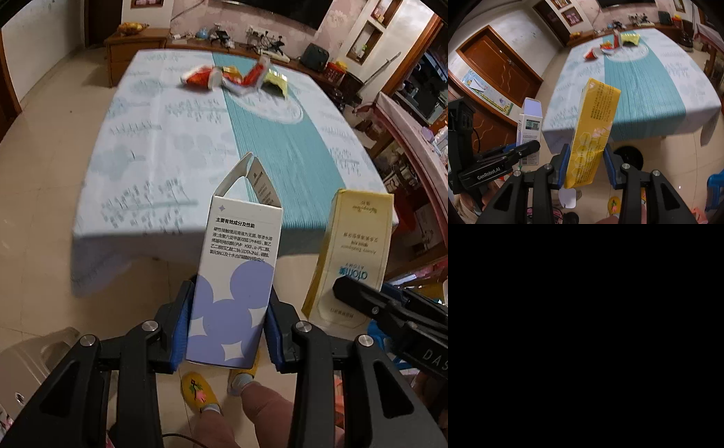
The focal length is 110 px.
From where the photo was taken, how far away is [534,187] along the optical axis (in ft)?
0.168

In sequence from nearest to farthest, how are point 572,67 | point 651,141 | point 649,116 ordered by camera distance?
point 649,116 → point 572,67 → point 651,141

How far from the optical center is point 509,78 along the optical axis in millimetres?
1598

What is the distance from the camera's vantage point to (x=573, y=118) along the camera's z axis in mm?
328

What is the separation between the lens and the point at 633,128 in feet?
0.852

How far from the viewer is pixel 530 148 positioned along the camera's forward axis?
5.61 inches

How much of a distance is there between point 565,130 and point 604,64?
309 millimetres

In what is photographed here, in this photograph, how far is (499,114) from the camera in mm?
1269

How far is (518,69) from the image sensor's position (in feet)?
5.792

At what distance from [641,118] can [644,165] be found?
26.11 inches

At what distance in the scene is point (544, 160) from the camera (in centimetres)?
113.7

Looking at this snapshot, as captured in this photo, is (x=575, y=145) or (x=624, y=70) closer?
(x=575, y=145)

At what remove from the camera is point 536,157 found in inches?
5.86

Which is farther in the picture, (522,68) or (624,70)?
(522,68)

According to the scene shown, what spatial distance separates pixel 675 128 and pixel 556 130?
37.8 cm

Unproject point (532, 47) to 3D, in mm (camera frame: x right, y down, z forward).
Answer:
(-1344, -1776, 1907)

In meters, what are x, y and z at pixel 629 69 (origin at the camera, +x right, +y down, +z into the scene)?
(0.153, -0.175, 0.323)

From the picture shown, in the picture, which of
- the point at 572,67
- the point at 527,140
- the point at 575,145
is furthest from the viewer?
the point at 572,67

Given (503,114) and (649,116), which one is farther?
(503,114)

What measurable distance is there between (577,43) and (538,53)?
1340mm

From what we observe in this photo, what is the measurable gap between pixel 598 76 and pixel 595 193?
885mm

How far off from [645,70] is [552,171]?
0.376 metres

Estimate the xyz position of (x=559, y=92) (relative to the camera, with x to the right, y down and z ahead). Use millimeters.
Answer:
(-116, -113, 435)
